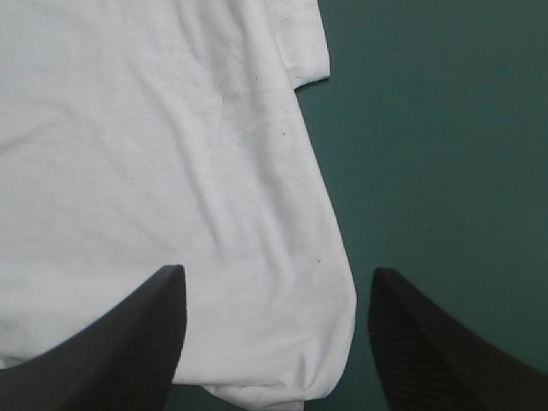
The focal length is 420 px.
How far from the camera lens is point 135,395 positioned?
0.08 metres

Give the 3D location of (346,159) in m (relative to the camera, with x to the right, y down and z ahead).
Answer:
(0.063, -0.022, 0.362)

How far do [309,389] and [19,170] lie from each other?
30.8 centimetres

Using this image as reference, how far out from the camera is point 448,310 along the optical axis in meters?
0.32

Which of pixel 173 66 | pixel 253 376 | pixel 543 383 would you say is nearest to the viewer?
pixel 543 383

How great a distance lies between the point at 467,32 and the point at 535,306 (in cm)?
23.7

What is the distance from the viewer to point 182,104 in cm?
38.6

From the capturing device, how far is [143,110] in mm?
388

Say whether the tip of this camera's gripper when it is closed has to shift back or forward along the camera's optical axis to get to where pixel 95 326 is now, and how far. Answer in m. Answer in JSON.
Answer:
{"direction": "back", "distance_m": 0.037}

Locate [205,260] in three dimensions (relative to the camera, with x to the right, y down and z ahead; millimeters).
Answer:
(-55, 62, 348)

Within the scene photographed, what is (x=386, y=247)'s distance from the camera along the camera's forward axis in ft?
1.11

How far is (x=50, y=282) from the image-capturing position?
0.35m

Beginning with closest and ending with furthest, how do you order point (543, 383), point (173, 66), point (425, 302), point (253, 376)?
point (543, 383), point (425, 302), point (253, 376), point (173, 66)

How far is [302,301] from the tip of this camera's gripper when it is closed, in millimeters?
219

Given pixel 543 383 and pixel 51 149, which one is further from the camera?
pixel 51 149

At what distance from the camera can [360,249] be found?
0.34 metres

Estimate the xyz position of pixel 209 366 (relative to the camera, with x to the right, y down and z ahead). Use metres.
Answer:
(-0.048, 0.136, 0.320)

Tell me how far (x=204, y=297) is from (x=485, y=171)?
0.822 feet

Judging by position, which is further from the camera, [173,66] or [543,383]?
[173,66]

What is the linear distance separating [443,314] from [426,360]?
0.01 metres

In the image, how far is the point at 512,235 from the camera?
1.094ft

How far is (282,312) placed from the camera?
331mm

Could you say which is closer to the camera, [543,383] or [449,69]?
[543,383]

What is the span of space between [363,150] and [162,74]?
0.648ft

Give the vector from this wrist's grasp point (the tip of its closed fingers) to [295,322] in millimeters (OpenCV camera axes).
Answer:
(16, 73, 205)

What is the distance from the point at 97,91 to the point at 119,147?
6.2 centimetres

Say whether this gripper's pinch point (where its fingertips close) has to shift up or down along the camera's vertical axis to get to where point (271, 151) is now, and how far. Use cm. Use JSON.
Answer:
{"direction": "up", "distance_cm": 6.2}
